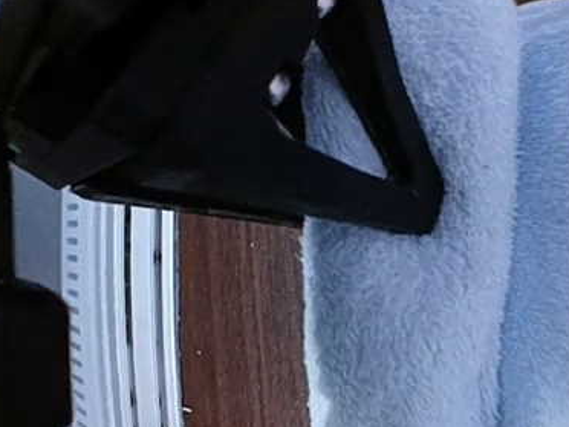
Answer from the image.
For this photo, is point 139,368 or point 409,312 closer to the camera?
point 409,312
Which is closer: point 185,77, point 360,282?
point 185,77
Say the depth of point 566,254. Report lengths in m.
0.120 meters
Guess how far point 540,383 is from the lens. Report lengths in m.
0.121 meters
Range to point 554,0 (m)?
0.127 meters
Distance, point 139,368 to point 185,77 (m)?
0.234 meters
I'd like to know the distance between point 409,312 and point 540,383. Report lengths in m.
0.046 meters
How far is point 566,254 to point 360,282 (m)?
0.056 meters
